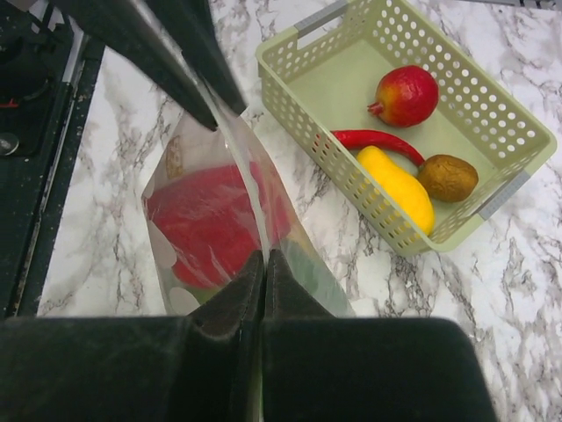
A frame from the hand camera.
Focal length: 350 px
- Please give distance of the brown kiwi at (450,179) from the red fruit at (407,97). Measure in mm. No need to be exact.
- 108mm
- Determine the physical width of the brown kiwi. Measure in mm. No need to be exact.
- 64mm
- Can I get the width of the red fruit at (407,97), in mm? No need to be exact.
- 72mm
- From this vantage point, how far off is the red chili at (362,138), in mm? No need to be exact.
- 416mm
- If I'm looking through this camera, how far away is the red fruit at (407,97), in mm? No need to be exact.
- 400mm
